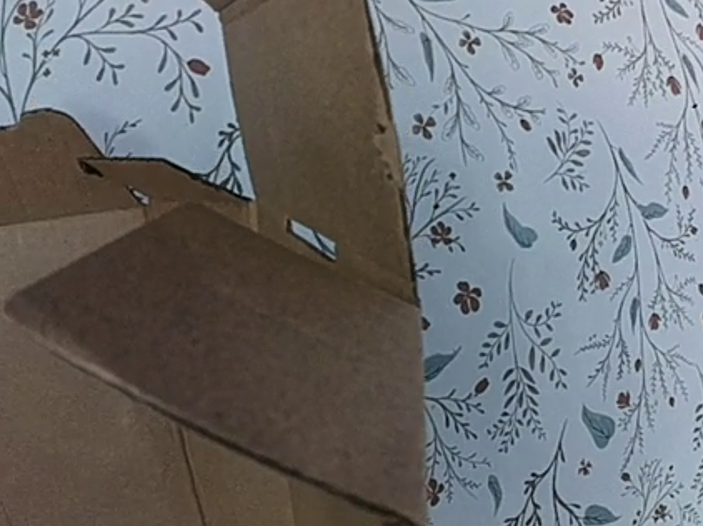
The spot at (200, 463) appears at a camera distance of 8.6 in.
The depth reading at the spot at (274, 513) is 8.5 in.
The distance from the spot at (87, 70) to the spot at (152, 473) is 7.4 in.
